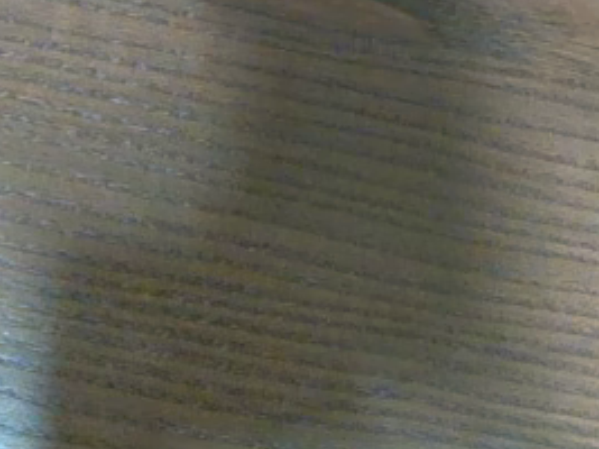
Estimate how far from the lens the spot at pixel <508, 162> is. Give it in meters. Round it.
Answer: 0.14
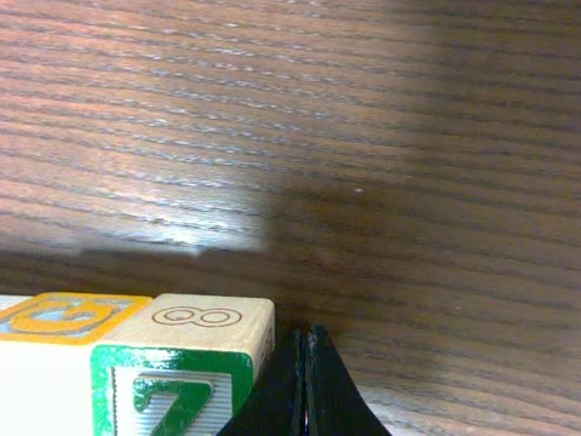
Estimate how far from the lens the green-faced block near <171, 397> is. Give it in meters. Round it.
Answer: 0.07
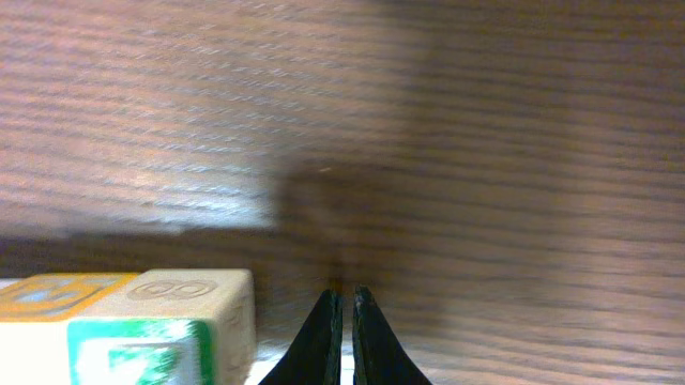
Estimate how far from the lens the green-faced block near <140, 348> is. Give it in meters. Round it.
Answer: 0.07
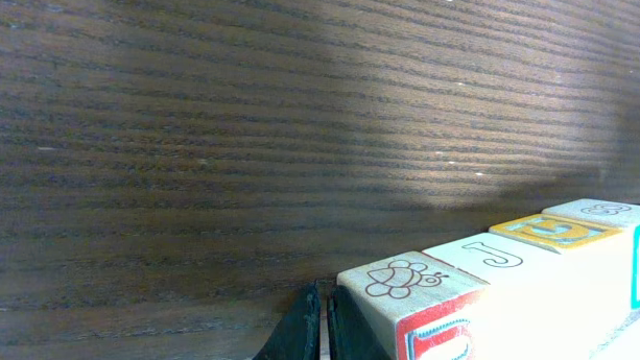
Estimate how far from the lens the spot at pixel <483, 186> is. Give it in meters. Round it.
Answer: 0.12
